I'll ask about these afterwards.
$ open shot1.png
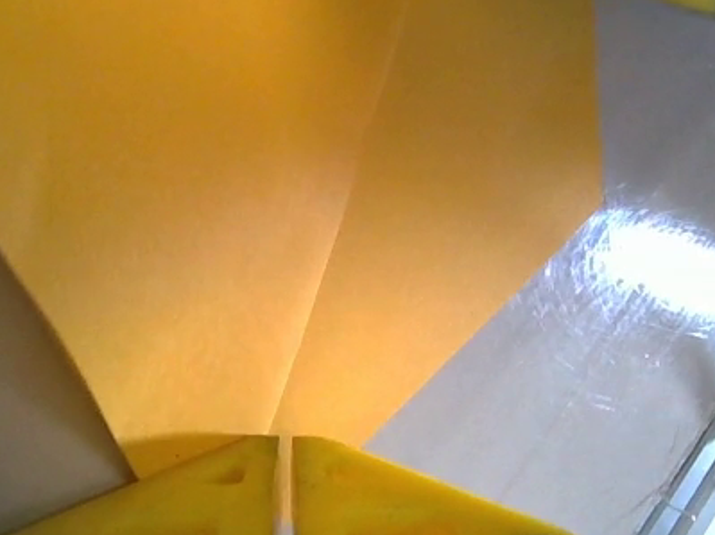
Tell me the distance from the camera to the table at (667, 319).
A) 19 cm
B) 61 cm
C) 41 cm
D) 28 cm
A
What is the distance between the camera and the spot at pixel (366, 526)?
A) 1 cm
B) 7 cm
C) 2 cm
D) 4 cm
B
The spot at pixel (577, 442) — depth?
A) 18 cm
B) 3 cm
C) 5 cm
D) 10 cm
A
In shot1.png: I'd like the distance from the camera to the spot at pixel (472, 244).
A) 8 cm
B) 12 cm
B
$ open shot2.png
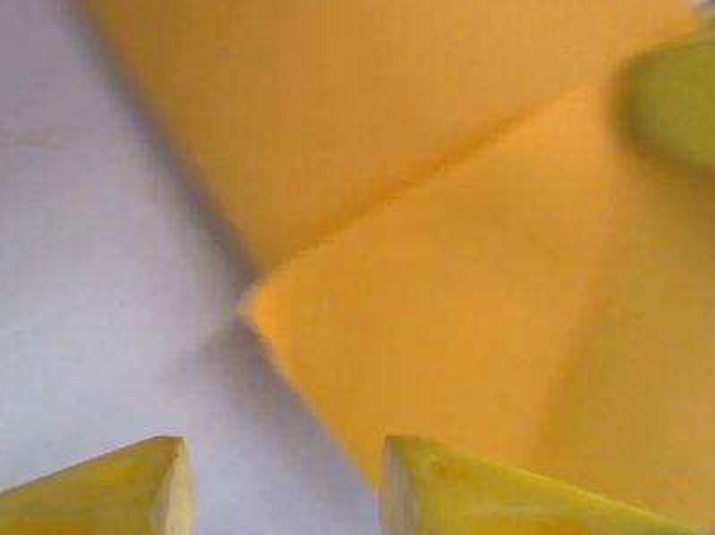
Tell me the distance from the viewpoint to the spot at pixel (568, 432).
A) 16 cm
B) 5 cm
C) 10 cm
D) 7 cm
A
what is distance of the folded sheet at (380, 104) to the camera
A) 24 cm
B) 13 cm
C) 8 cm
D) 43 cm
B
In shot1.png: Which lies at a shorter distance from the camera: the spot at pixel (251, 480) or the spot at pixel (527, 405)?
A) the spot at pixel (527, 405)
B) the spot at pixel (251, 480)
B
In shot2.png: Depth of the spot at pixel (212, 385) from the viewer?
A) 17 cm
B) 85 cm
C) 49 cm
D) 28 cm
A
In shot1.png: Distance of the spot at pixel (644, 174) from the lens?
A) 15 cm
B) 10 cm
A
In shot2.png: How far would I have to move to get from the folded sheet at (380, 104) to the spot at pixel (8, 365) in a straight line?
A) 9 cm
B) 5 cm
A
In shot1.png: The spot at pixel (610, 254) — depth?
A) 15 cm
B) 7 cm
A
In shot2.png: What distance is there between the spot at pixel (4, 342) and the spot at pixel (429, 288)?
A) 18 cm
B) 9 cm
B
